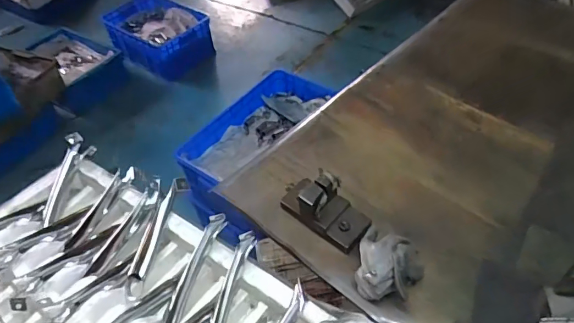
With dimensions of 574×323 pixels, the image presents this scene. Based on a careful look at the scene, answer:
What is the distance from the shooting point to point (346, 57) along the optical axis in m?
2.324

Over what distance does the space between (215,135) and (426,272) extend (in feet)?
3.227

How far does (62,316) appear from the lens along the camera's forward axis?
0.578 m

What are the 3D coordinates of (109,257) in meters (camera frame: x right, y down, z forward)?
(-0.258, 0.140, 0.637)

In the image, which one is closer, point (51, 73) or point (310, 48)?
point (51, 73)

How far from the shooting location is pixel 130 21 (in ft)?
8.395

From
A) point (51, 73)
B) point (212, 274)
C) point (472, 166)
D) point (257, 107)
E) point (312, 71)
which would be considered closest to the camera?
point (212, 274)

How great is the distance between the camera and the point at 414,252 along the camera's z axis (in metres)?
0.636

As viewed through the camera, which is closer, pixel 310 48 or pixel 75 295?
pixel 75 295

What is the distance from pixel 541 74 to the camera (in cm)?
84.7

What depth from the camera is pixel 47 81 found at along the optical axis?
1.982 meters

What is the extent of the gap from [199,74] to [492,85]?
72.23 inches

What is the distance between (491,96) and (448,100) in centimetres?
13.2

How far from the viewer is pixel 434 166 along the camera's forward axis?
2.522ft

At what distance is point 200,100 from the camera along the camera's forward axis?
2.263 meters

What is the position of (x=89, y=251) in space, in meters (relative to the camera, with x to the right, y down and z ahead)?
(-0.291, 0.133, 0.648)

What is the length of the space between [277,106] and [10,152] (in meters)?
1.201

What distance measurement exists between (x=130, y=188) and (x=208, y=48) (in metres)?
1.852

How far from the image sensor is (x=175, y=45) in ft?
7.617

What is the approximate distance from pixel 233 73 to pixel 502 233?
77.29 inches

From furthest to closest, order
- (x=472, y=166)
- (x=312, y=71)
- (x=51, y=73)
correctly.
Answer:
1. (x=312, y=71)
2. (x=51, y=73)
3. (x=472, y=166)

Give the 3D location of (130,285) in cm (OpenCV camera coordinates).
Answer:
(-21.8, 17.3, 61.2)

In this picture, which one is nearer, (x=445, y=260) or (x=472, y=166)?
(x=445, y=260)
